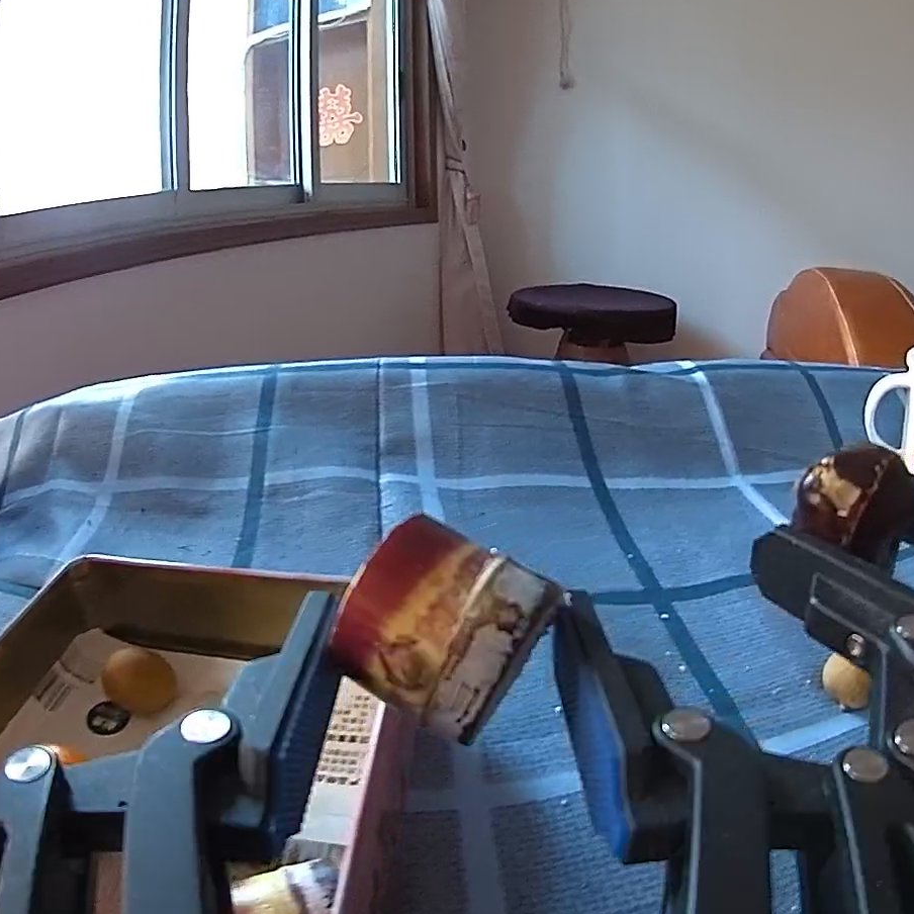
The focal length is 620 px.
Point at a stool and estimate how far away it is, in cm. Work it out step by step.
Location: (591, 316)
Edge pixels: (508, 315), (676, 330)
Apparent size = √((676 − 508)² + (330 − 315)²) = 169 px
Real size ≈ 58.4 cm
Depth = focal length × real size / apparent size = 620 × 58.4 / 169 = 214.2 cm
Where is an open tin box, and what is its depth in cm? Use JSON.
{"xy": [91, 574], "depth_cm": 22.8}
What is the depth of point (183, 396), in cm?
40.4
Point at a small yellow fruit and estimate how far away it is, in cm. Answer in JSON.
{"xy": [139, 677], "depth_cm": 20.1}
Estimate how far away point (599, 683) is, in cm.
8.8
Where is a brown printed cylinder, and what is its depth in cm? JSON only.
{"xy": [425, 630], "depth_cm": 9.4}
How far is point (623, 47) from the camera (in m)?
2.03
